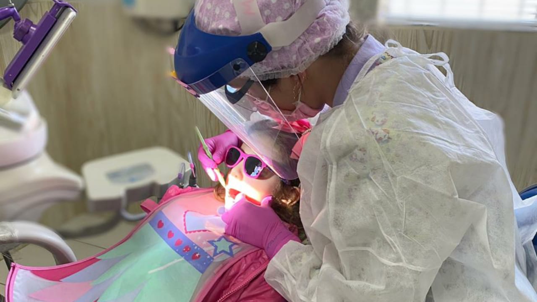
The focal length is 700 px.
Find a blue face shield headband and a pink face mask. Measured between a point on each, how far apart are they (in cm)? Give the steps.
Blue face shield headband: at (216, 59), depth ≈ 123.6 cm
Pink face mask: at (287, 114), depth ≈ 137.0 cm
Offset in the image plane ≈ 15.7 cm
Depth offset = 137.0 - 123.6 = 13.4 cm
Straight-line distance = √(offset in the image plane² + depth offset²) = √(15.7² + 13.4²) = 20.6 cm
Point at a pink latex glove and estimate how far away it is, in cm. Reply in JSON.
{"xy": [258, 225], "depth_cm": 145.4}
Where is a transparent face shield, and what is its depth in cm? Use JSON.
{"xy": [256, 122], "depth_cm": 143.1}
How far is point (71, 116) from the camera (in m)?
0.89
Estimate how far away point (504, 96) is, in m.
1.67
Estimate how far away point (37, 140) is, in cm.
87.2
